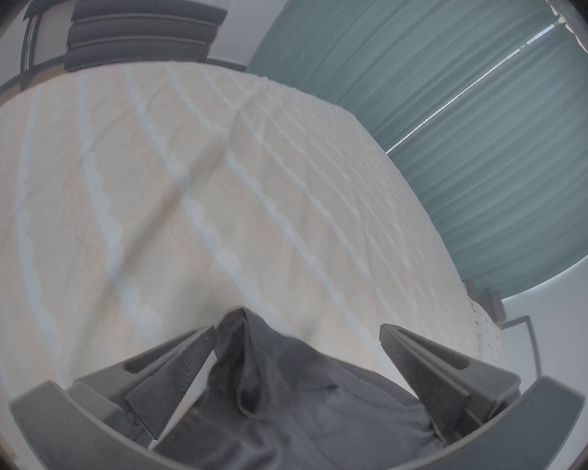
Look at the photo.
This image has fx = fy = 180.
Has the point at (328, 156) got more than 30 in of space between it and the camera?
No.
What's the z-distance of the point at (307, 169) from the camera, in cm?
Approx. 28.2 cm.
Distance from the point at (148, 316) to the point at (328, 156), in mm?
Approx. 391 mm.
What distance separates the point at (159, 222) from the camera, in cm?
Approx. 12.1 cm.
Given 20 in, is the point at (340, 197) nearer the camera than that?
Yes.
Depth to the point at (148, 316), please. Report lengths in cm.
Approx. 9.1 cm.
